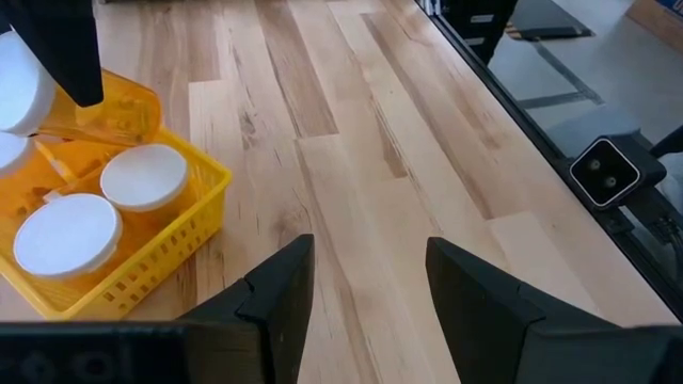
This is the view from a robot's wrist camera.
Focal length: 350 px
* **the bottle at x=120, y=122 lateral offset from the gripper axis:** left by 13.9 centimetres
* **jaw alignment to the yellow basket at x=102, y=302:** left by 13.3 centimetres; down by 5.6 centimetres
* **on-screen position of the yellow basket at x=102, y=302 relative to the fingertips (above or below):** below
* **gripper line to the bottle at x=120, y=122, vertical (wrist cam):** up by 2.8 centimetres
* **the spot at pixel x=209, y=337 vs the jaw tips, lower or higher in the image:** lower
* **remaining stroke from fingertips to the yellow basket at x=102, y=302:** 4.8 centimetres
